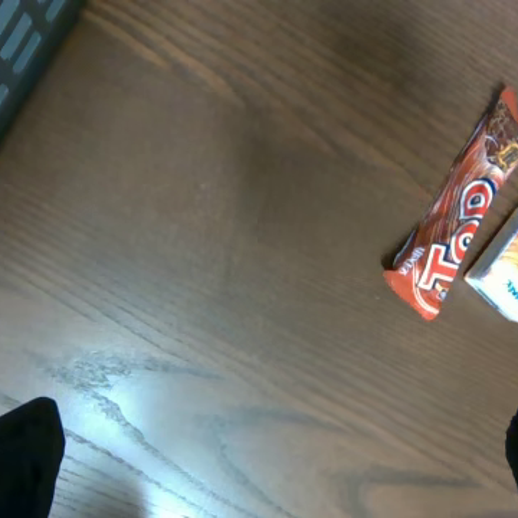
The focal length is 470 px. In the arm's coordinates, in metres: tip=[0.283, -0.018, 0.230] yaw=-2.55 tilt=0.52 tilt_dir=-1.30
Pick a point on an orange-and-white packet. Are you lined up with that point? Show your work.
Orange-and-white packet: at (429, 259)
Going straight down, the gripper lands at: (222, 318)
Offset right in the image: about 0.143 m
Offset up in the image: about 0.042 m
Image right, in the arm's axes = (cos(yaw), sin(yaw)) = (cos(-2.55), sin(-2.55)) = (-0.830, -0.558)
Image up, in the arm's axes = (-sin(yaw), cos(yaw)) = (0.558, -0.830)
Move = offset right * image right + offset up * image up = 0.143 * (-0.830, -0.558) + 0.042 * (0.558, -0.830) = (-0.095, -0.115) m
Target = tip + move = (0.283, -0.018) + (-0.095, -0.115) = (0.188, -0.133) m
Distance to move = sqrt((-0.095)^2 + (-0.115)^2) = 0.149 m
Lined up (within 0.02 m)? 0.149 >= 0.02, so no
